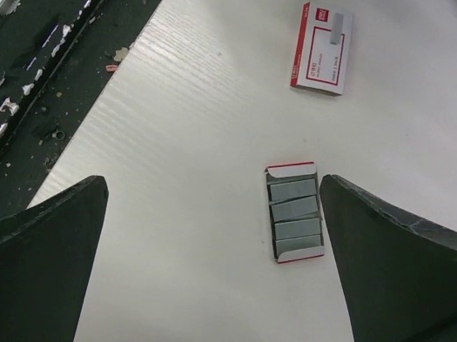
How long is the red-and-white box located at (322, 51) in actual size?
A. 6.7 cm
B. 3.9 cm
A. 6.7 cm
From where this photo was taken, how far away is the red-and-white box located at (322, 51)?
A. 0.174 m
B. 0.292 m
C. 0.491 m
B. 0.292 m
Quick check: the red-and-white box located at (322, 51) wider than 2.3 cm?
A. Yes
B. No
A. Yes
